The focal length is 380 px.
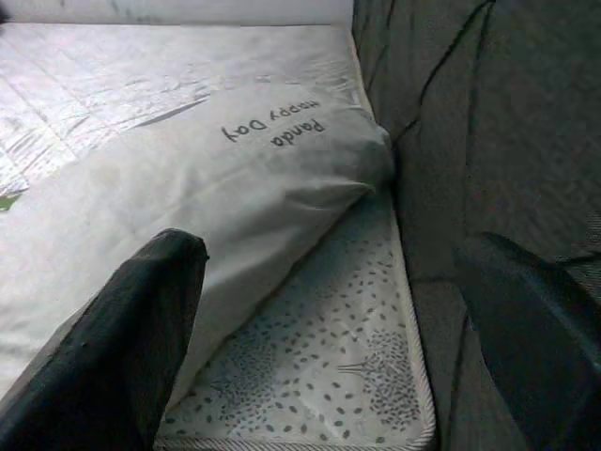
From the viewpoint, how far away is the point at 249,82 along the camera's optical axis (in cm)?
98.0

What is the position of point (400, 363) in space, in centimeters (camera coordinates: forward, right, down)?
(41.6, 10.6, 15.2)

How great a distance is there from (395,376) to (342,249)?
18.7cm

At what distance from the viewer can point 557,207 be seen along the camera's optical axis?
8.31 inches

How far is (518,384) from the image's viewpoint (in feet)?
0.255

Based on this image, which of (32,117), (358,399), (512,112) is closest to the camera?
(512,112)

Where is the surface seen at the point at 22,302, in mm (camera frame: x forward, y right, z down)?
(321, -236, 67)

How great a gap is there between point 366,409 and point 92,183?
1.194 ft

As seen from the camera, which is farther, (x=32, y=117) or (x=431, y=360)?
(x=32, y=117)

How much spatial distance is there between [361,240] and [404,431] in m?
0.253

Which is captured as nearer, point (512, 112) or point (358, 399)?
point (512, 112)

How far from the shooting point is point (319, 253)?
1.745 ft

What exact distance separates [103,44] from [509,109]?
1.318 m

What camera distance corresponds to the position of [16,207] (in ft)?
1.308

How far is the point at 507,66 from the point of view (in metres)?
0.266

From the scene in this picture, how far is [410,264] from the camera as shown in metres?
0.493

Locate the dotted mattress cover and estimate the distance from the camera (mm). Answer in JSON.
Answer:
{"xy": [319, 366], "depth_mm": 414}

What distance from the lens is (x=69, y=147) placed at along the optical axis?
76.1cm
